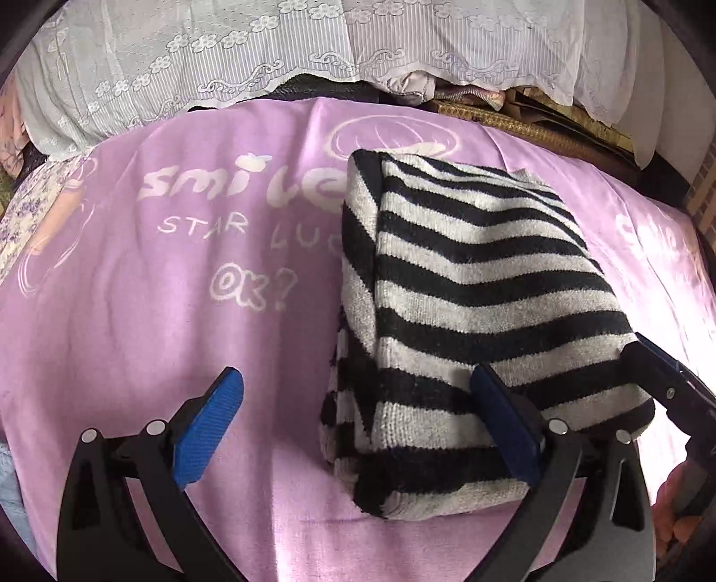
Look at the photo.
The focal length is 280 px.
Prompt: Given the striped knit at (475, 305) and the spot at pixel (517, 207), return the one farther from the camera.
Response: The spot at pixel (517, 207).

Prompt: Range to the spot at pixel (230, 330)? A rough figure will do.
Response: 140 millimetres.

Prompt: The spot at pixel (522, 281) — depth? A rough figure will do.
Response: 121 millimetres.

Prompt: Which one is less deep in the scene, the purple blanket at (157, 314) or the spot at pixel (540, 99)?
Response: The purple blanket at (157, 314).

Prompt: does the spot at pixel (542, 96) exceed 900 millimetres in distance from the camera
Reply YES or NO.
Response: NO.

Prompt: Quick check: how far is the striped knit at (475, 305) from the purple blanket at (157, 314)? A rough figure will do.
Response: 181 millimetres.

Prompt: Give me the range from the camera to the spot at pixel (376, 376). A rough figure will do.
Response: 92 millimetres.

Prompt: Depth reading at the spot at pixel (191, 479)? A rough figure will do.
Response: 58 millimetres.

